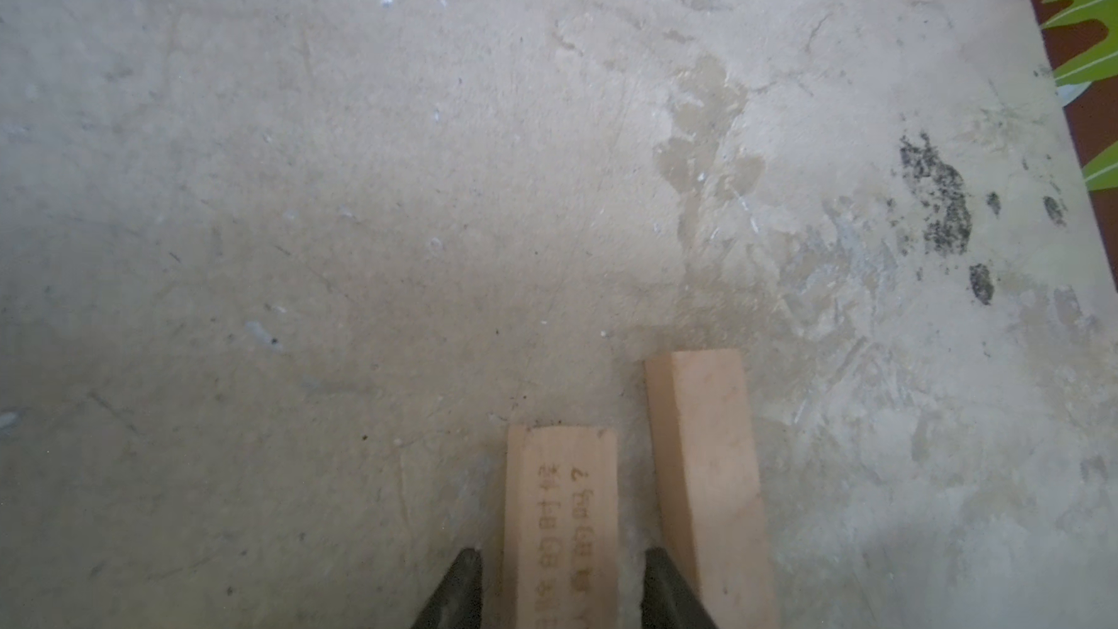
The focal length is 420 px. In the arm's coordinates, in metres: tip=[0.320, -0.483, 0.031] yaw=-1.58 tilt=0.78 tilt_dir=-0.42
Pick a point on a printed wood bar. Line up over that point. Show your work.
Printed wood bar: at (562, 485)
Where the gripper would land: (558, 581)
Gap right in the image ≈ 0.001 m
Gap up in the image ≈ 0.019 m
Image right, in the arm's axes = (cos(yaw), sin(yaw)) = (cos(-1.58), sin(-1.58)) = (-0.009, -1.000)
Image up, in the arm's axes = (-sin(yaw), cos(yaw)) = (1.000, -0.009)
Move = gap right × image right + gap up × image up = 0.001 × (-0.009, -1.000) + 0.019 × (1.000, -0.009) = (0.019, -0.001) m
Target = tip + move = (0.320, -0.483) + (0.019, -0.001) = (0.339, -0.484) m
Distance to move = √(0.019² + (-0.001)²) = 0.019 m
Lined up before moving (within 0.02 m)? 0.019 < 0.02, so yes
